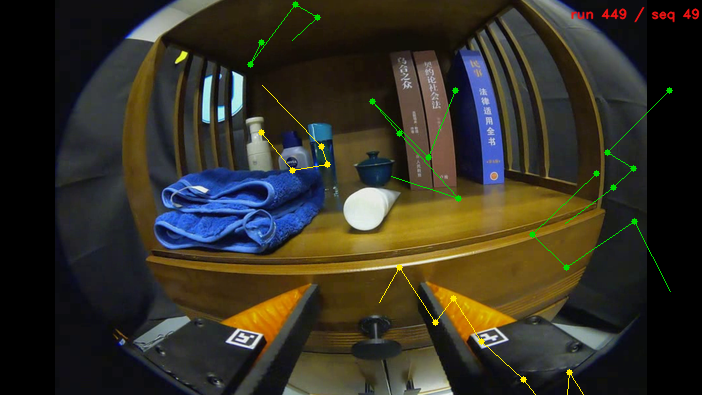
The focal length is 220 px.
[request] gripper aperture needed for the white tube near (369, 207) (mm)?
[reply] 37 millimetres
